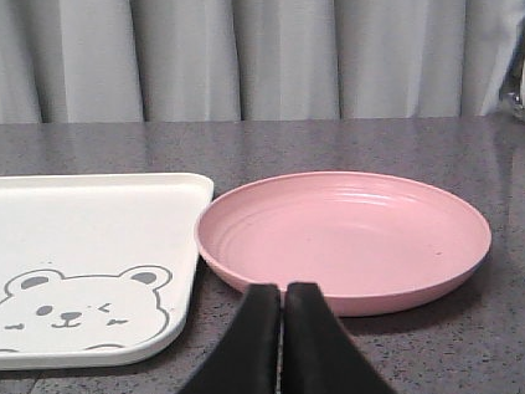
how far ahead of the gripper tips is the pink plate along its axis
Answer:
29.0 centimetres
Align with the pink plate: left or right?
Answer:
Right
